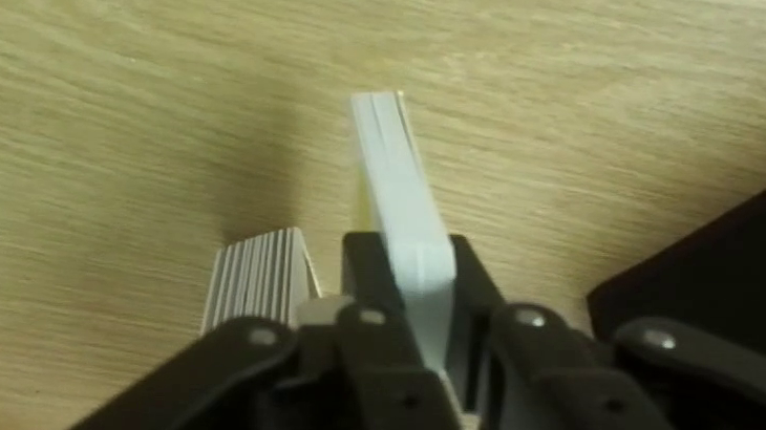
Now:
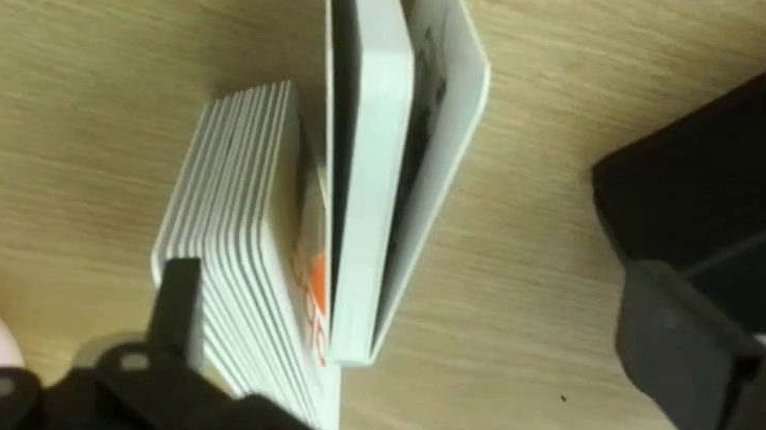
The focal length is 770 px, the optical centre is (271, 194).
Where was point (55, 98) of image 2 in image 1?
[66, 249]
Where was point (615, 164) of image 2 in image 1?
[609, 292]
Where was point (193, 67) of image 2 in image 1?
[201, 216]
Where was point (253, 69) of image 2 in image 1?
[258, 216]
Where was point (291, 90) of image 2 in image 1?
[298, 237]
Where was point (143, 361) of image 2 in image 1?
on the gripper
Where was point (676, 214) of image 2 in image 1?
hidden
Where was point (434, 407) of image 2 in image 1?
out of view
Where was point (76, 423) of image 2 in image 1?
on the gripper
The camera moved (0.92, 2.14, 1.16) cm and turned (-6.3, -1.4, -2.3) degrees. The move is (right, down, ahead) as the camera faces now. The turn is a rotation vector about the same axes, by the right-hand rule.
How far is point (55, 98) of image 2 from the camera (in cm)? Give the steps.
Same point in image 1: (66, 249)
Lens distortion: small
Without the rotation = (66, 249) rotated by (6.3, 1.4, 2.3) degrees = (86, 156)
Shift in y = 156 - 98 = 58 px
Pixels from centre = 156 - 194 = -38 px
Depth = (focal length · move down - pixels from centre · move ahead) / shift = (770 · 2.14 - (-38) · 1.16) / 58 = (1647.8 - (-44.08)) / 58 = 1691.88 / 58 = 29.2 cm
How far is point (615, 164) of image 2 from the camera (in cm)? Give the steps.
Same point in image 1: (609, 292)
Lens distortion: small
Without the rotation = (609, 292) rotated by (6.3, 1.4, 2.3) degrees = (626, 221)
Shift in y = 221 - 164 = 57 px
Pixels from centre = 221 - 194 = 27 px
Depth = (focal length · move down - pixels from centre · move ahead) / shift = (770 · 2.14 - 27 · 1.16) / 57 = (1647.8 - 31.32) / 57 = 1616.48 / 57 = 28.4 cm
